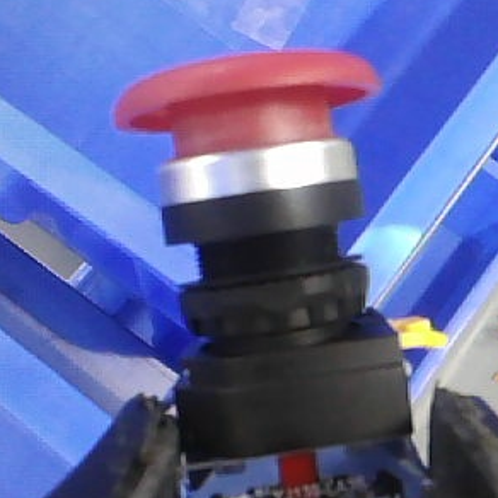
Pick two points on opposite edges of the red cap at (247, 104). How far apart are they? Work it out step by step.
True span ≈ 1.1 cm
Edge pixels: (241, 55), (253, 147)
Span in the image = √((253 − 241)² + (147 − 55)²) = 93 px
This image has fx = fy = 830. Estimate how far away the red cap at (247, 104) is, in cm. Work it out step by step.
Distance from the camera = focal length × true span / span in the image = 830 × 1.1 / 93 = 9.8 cm
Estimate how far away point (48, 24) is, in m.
0.433
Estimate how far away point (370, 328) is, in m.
0.114
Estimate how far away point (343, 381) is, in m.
0.108
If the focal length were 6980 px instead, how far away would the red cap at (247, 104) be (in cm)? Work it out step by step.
Distance from the camera = focal length × true span / span in the image = 6980 × 1.1 / 93 = 82.6 cm
